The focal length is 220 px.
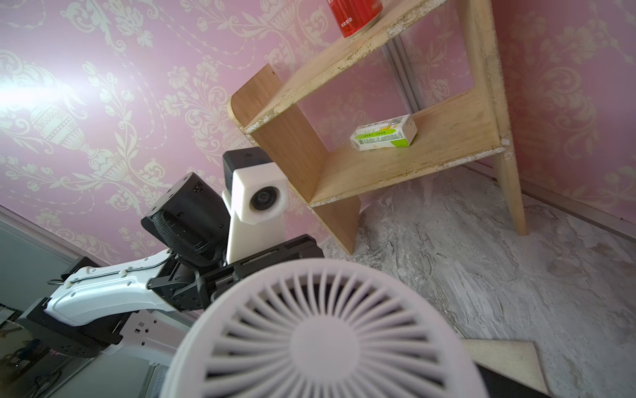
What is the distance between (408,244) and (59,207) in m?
0.918

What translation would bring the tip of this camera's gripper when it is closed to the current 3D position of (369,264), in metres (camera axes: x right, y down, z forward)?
(0.137, 0.120, 0.498)

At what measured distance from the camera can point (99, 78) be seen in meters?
0.499

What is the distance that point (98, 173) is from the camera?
1.889 feet

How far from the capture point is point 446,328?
0.198 feet

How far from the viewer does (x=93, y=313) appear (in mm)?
298

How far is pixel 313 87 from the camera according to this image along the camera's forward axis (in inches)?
13.62

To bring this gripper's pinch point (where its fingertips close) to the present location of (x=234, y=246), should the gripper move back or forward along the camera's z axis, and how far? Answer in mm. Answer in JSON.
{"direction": "forward", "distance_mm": 91}

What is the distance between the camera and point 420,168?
1.298ft

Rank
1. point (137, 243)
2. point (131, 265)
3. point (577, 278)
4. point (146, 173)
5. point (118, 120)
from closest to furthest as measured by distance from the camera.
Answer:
point (131, 265) < point (577, 278) < point (118, 120) < point (146, 173) < point (137, 243)

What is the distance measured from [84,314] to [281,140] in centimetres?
40.8

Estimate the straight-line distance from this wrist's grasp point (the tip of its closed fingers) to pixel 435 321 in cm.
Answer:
4.9

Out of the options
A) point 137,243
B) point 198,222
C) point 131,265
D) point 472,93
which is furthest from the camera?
point 137,243

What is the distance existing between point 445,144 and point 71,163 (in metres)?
0.855

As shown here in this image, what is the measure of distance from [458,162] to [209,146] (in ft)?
1.922

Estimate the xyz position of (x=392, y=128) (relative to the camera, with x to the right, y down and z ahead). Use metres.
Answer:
(0.149, -0.125, 0.449)

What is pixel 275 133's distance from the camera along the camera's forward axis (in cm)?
50.0

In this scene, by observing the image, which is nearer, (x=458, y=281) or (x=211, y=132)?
(x=458, y=281)

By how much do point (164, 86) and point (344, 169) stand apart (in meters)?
0.467

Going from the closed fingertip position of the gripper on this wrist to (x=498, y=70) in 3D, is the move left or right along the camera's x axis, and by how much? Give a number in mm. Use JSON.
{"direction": "right", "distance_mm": 217}

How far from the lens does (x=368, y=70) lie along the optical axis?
2.045 ft

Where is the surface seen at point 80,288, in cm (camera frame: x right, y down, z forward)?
(-32.0, 11.7, 29.9)

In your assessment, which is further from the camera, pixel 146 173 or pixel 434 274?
pixel 146 173

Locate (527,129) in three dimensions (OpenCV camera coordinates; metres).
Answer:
(0.403, -0.118, 0.428)

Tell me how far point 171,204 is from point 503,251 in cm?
55.2

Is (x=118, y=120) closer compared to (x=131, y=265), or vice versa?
(x=131, y=265)

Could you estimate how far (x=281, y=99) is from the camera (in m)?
0.390
